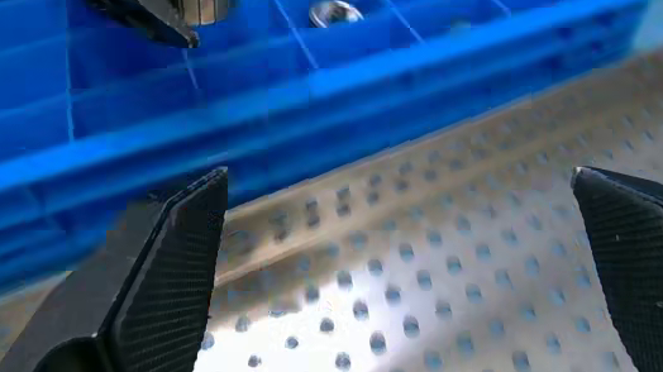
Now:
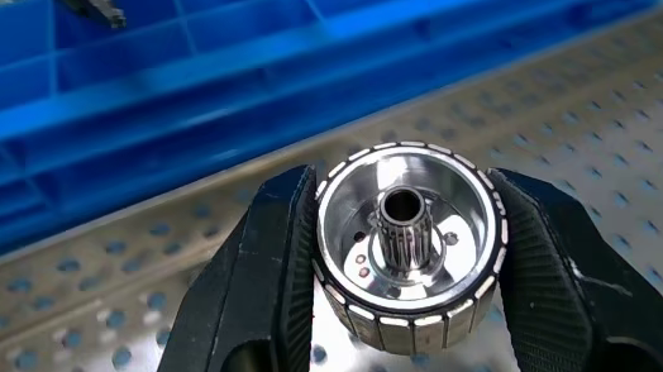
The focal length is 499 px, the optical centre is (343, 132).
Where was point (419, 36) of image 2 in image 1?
[403, 86]
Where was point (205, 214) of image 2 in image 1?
hidden
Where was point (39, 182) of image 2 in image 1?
[57, 218]
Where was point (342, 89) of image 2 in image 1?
[332, 133]
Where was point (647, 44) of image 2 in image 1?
[614, 92]
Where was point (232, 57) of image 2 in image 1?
[233, 108]
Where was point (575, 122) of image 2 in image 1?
[547, 163]
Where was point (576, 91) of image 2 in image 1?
[549, 135]
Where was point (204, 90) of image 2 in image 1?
[207, 136]
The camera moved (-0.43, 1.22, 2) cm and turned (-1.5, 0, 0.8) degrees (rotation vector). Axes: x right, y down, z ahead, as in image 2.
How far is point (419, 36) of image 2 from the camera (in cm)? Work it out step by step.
Same point in image 1: (403, 86)
Lens distortion: small
With the camera's turn undone = (403, 86) rotated by (1.5, 0, -0.8) degrees = (402, 72)
Disparity in y = 72 − 36 = 36 px
Pixels from centre = 72 − 132 = -60 px
Depth = (focal length × move down − pixels from centre × move ahead) / disparity = (499 × 1.22 − (-60) × 2) / 36 = (608.78 − (-120)) / 36 = 728.78 / 36 = 20.2 cm
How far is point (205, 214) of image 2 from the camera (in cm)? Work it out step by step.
Same point in image 1: hidden, so can't triangulate
Depth by eye ≈ 17.3 cm
